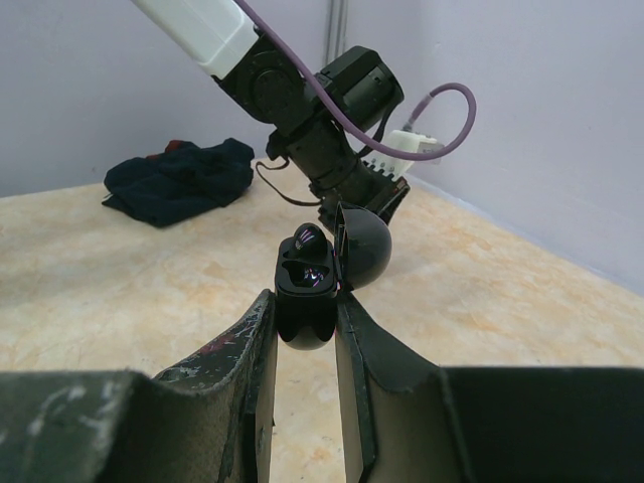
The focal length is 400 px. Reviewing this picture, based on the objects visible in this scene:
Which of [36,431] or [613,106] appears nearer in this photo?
[36,431]

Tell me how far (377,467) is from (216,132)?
32.38 inches

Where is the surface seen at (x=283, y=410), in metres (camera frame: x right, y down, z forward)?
(-0.032, 0.138, 0.327)

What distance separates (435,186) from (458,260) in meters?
0.258

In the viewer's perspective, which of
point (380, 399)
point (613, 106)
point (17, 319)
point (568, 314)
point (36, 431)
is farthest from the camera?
point (613, 106)

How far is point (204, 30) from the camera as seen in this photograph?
30.2 cm

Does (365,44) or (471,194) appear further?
(365,44)

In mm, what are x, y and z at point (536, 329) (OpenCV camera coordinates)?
(245, 97, 447)

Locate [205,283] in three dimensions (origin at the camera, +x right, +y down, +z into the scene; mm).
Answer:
(-135, 45, 459)

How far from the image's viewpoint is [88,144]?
0.679 metres

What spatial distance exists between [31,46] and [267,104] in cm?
48.3

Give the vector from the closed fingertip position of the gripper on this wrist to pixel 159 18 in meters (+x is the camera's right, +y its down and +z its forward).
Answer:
(-0.119, -0.191, 0.145)

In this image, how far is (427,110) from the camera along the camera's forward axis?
2.458 feet

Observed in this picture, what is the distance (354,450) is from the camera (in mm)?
93

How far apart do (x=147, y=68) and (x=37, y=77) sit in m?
0.164

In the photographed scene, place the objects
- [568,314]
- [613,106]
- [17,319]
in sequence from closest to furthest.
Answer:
[17,319], [568,314], [613,106]

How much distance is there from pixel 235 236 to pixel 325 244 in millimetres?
428

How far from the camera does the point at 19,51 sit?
0.572 m

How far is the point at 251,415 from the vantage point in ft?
0.252

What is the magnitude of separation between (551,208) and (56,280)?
0.683 meters

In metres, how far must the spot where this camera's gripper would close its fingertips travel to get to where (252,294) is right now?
0.314

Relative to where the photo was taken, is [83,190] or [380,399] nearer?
[380,399]

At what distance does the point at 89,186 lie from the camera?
2.111ft

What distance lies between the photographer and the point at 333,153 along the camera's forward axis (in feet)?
1.254

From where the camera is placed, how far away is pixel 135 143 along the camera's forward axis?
72.5 cm

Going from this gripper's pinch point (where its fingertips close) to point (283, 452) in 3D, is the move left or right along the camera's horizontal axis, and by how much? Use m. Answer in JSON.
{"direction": "left", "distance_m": 0.026}

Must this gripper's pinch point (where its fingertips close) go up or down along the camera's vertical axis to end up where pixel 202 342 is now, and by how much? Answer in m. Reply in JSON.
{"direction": "down", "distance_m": 0.075}
